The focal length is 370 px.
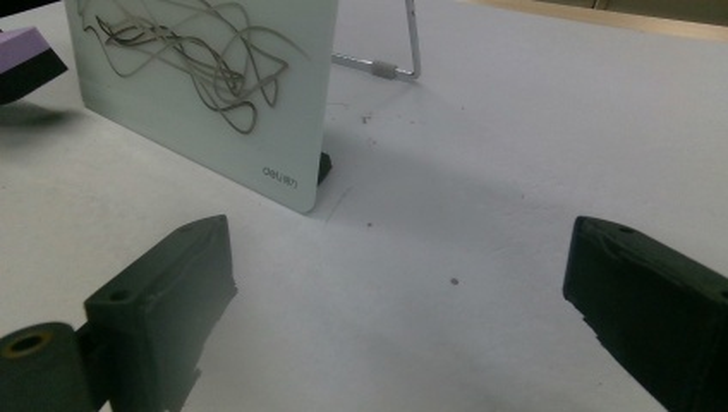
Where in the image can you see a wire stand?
(414, 52)

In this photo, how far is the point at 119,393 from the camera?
61 mm

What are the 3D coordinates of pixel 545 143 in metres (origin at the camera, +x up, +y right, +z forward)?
(0.036, 0.104, 0.213)

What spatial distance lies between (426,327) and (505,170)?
10.2cm

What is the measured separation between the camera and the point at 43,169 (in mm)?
217

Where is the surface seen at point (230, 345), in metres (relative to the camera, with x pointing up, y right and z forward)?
(-0.051, -0.048, 0.136)

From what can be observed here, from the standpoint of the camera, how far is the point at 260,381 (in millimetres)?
126

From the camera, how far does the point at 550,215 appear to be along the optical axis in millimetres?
175

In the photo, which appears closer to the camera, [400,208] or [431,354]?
[431,354]

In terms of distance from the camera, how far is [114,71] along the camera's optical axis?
9.10 inches

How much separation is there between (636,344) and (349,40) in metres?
0.313

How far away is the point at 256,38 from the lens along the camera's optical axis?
16.2 cm

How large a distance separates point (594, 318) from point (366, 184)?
0.128 metres

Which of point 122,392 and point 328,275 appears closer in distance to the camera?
point 122,392

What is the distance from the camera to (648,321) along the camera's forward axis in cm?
6.9

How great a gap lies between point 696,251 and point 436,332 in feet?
0.391

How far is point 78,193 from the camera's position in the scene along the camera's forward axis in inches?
7.89
